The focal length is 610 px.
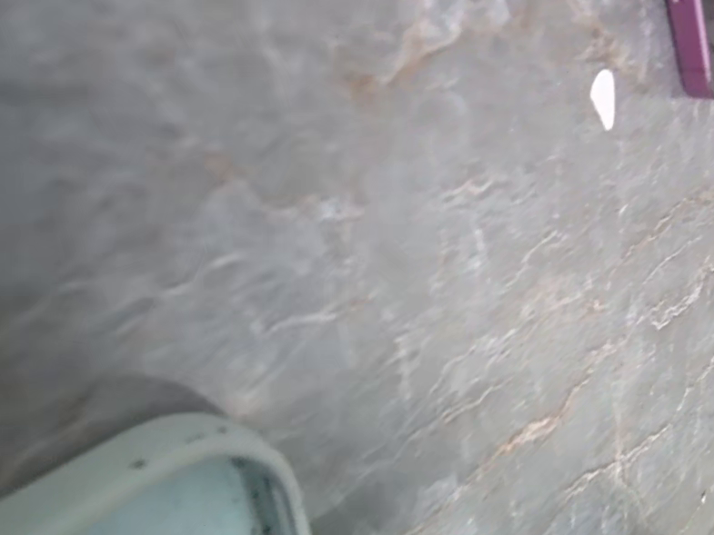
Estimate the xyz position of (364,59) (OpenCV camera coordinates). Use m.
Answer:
(0.002, -0.026, 0.086)

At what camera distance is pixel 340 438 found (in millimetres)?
94

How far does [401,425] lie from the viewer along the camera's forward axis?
103mm

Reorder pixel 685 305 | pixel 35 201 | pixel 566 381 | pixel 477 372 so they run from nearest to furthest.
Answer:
pixel 35 201
pixel 477 372
pixel 566 381
pixel 685 305

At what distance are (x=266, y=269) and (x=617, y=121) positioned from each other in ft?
0.302

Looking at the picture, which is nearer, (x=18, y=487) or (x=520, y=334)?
(x=18, y=487)

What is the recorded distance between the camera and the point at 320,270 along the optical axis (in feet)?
0.285

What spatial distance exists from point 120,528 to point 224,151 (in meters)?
0.042

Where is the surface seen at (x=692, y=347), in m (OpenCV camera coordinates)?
(0.116, 0.026, 0.192)

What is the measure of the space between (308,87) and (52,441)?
0.157 feet

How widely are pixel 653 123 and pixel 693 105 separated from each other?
24 millimetres

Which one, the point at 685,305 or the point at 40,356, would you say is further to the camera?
the point at 685,305

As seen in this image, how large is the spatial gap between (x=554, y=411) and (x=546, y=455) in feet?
0.034

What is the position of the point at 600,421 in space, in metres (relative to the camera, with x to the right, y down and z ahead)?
(0.067, 0.040, 0.155)

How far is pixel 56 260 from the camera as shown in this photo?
66 mm

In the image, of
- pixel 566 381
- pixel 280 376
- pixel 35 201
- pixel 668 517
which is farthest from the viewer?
pixel 668 517

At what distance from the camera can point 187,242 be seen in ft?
0.244

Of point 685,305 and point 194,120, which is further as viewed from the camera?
point 685,305

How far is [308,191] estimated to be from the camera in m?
0.083

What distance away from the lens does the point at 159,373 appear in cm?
7.5

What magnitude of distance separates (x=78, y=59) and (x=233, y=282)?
2.7cm

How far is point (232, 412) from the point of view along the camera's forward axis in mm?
81

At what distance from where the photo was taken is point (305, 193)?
0.273 ft
